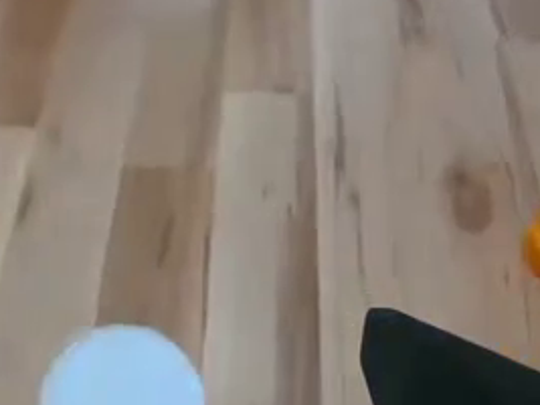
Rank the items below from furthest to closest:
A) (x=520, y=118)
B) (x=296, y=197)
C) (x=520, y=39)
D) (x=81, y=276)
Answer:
(x=520, y=39) > (x=520, y=118) > (x=296, y=197) > (x=81, y=276)

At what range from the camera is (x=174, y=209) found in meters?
0.282

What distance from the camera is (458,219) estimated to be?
0.295 meters

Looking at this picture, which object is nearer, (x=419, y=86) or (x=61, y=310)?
(x=61, y=310)

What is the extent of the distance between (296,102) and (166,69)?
6.6 cm

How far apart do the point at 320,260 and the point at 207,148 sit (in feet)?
0.239

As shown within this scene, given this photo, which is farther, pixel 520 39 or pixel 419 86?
pixel 520 39

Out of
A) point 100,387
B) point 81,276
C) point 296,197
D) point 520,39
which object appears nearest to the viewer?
point 100,387

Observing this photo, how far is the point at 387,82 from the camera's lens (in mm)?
336

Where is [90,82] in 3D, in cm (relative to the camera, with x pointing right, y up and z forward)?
(-9.0, 6.0, 31.8)

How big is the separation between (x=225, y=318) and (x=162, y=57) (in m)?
0.145

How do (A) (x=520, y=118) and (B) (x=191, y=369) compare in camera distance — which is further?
(A) (x=520, y=118)

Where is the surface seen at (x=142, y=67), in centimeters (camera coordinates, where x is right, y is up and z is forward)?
(-6.5, 6.8, 32.7)

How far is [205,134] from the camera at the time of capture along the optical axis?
1.005 ft

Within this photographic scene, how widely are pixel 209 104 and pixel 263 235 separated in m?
0.076

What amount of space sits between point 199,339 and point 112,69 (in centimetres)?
14.9

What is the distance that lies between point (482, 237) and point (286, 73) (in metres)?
0.117

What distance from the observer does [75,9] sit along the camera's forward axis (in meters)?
0.346

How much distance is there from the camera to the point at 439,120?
32.5 centimetres

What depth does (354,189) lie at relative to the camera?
298 mm

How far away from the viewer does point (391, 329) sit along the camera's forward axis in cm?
10.3

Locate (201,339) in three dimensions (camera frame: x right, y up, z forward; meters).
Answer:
(-0.027, -0.052, 0.251)

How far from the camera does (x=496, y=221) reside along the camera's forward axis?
0.297m
